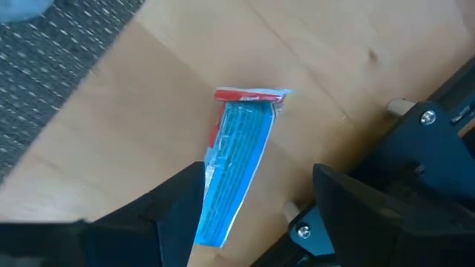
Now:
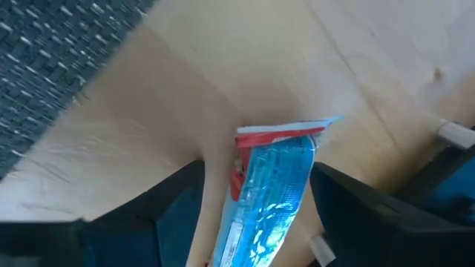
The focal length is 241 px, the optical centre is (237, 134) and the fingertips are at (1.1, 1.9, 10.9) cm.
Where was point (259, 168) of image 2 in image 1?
[229, 119]
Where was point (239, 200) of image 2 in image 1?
[214, 146]
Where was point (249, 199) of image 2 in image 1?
[220, 146]
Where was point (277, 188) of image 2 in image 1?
[242, 139]
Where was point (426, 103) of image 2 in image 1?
[369, 81]
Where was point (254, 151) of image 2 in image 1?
[227, 105]
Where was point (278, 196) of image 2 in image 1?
[243, 146]
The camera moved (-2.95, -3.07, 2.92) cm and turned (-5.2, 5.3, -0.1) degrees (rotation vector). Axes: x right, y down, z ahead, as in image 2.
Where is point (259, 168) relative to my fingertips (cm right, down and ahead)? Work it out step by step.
Same point in image 1: (229, 119)
Lens distortion: small
With the camera's turn undone = (229, 119) rotated by (5.2, -5.3, 0.1) degrees = (206, 97)
Disparity in y = 97 - 168 = -71 px
Pixels from centre = 97 - 134 = -37 px
Depth = (focal length · move down - pixels from centre · move ahead) / disparity = (241 · (-3.07) - (-37) · 2.92) / (-71) = (-739.87 - (-108.04)) / (-71) = -631.83 / (-71) = 8.9 cm
Right of the camera = (x - centre x) · depth / focal length = (259 - 237) · 8.9 / 241 = 0.8 cm
Down from the camera = (y - centre y) · depth / focal length = (168 - 134) · 8.9 / 241 = 1.3 cm
Offset = (right, down, depth) - fingertips = (0.8, 1.3, 8.9) - (1.1, 1.9, 10.9) = (-0.3, -0.6, -2.0) cm
Between the fingers? maybe
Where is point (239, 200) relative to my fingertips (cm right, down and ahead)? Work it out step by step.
Same point in image 1: (214, 146)
Lens distortion: small
With the camera's turn undone = (214, 146) rotated by (5.2, -5.3, 0.1) degrees = (191, 124)
Disparity in y = 124 - 200 = -76 px
Pixels from centre = 124 - 134 = -10 px
Depth = (focal length · move down - pixels from centre · move ahead) / disparity = (241 · (-3.07) - (-10) · 2.92) / (-76) = (-739.87 - (-29.2)) / (-76) = -710.67 / (-76) = 9.4 cm
Right of the camera = (x - centre x) · depth / focal length = (239 - 237) · 9.4 / 241 = 0.1 cm
Down from the camera = (y - centre y) · depth / focal length = (200 - 134) · 9.4 / 241 = 2.6 cm
Offset = (right, down, depth) - fingertips = (0.1, 2.6, 9.4) - (1.1, 1.9, 10.9) = (-1.0, 0.7, -1.5) cm
Between the fingers? yes
